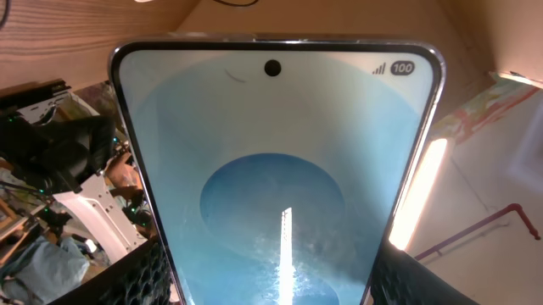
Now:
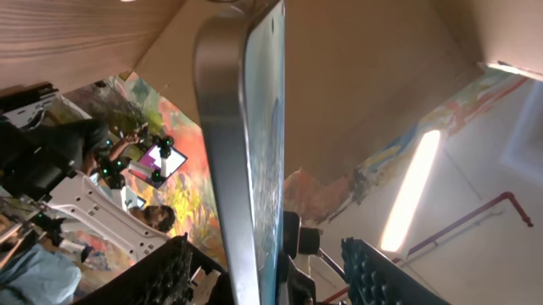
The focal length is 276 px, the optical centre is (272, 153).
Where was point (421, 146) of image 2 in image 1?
[428, 153]
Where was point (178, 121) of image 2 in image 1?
hidden
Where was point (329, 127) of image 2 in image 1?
hidden
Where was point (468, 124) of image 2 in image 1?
[476, 134]
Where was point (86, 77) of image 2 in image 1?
[97, 75]
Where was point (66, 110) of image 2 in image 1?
[75, 107]
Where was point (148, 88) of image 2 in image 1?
hidden
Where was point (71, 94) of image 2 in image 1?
[81, 91]
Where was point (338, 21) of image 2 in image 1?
[350, 27]
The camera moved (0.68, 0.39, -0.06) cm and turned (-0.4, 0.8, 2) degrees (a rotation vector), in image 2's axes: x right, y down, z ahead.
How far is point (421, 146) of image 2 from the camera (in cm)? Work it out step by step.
Same point in image 1: (428, 153)
Lens distortion: small
Without the rotation = (428, 153) rotated by (0.4, -0.8, -2) degrees = (423, 146)
Shift in x = 423 - 421 = 2 px, too small to triangulate
Estimated depth ≈ 196.0 cm
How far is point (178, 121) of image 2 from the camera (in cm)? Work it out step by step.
Same point in image 1: hidden, so can't triangulate
Estimated depth ≈ 220.6 cm
